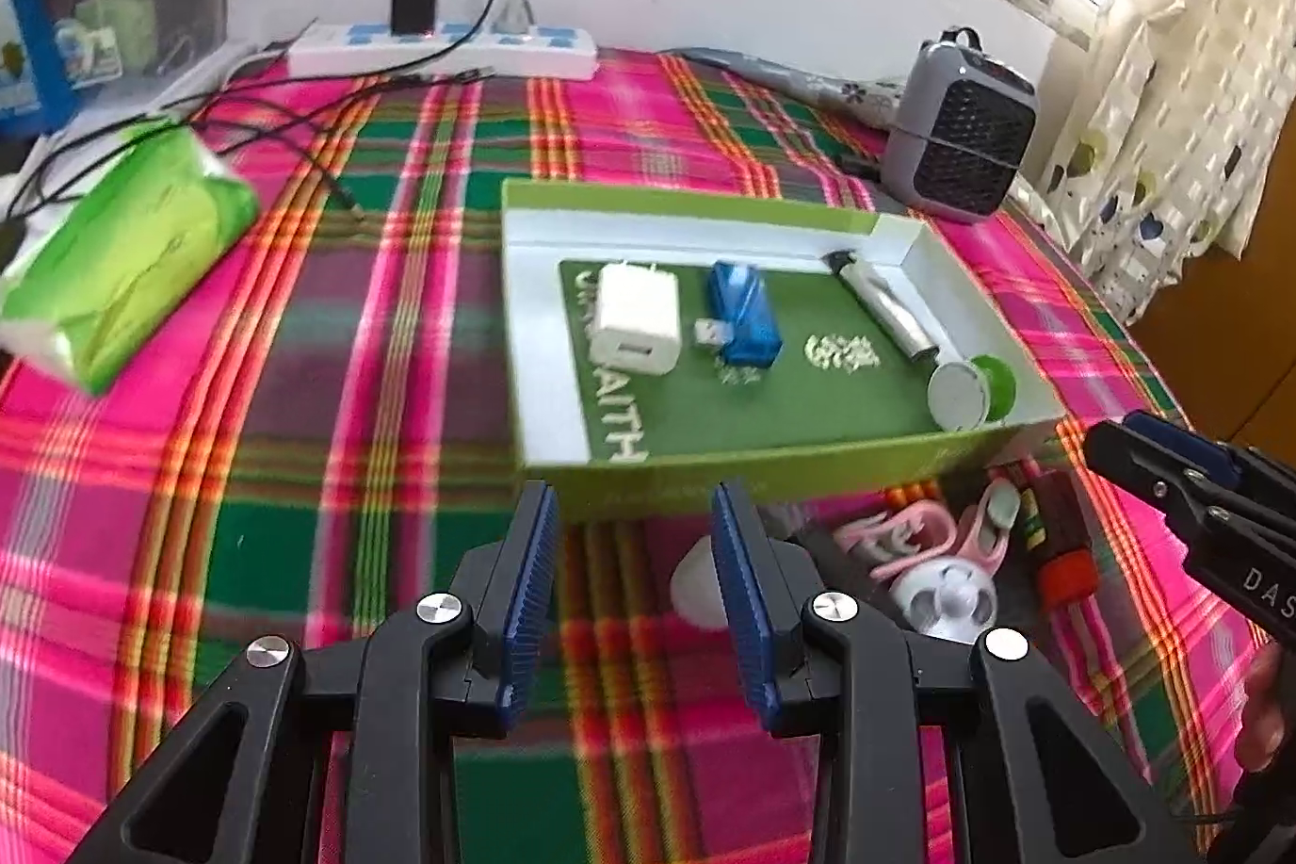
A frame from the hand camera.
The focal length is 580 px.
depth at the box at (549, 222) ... 26.3 centimeters.
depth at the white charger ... 21.5 centimeters.
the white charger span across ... 3.3 centimeters.
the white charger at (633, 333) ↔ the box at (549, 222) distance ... 8.1 centimeters.
